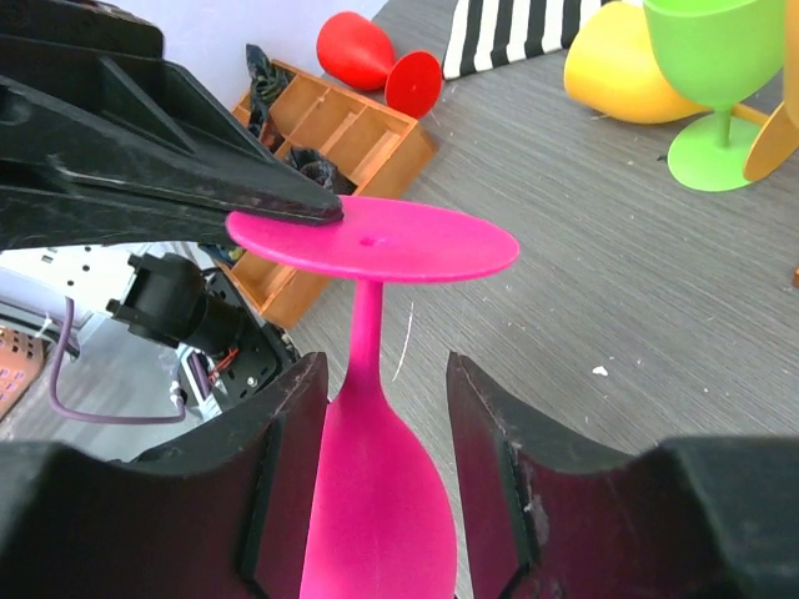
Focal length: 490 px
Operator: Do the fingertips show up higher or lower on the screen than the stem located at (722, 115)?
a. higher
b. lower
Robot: b
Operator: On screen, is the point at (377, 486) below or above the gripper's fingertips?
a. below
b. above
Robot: a
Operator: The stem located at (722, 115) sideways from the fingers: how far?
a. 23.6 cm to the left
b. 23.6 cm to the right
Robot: b
